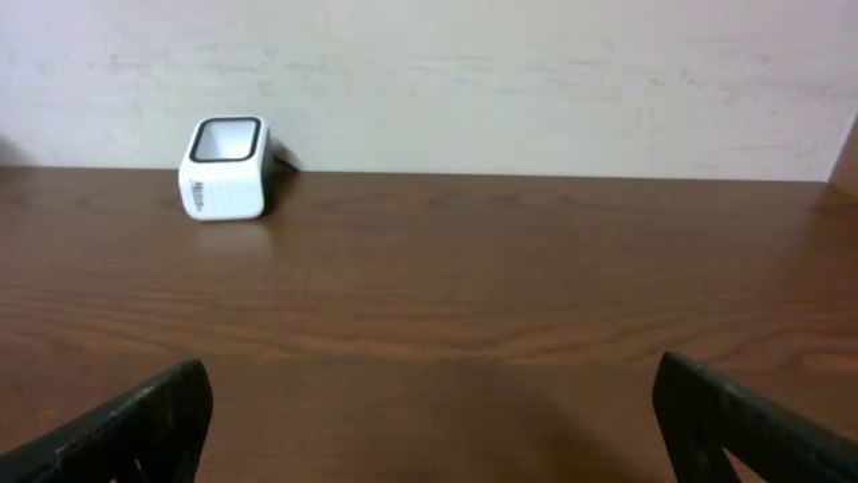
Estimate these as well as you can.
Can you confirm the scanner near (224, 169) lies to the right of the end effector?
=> No
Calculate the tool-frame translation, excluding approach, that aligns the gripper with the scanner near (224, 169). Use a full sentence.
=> In the gripper frame, pointing the fingers straight at the scanner near (224, 169) calls for a shift of 21.6cm left and 5.2cm down.
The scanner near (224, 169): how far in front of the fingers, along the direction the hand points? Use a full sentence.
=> Projected onto the approach axis, the distance from the fingertips to the scanner near (224, 169) comes to 37.7cm.
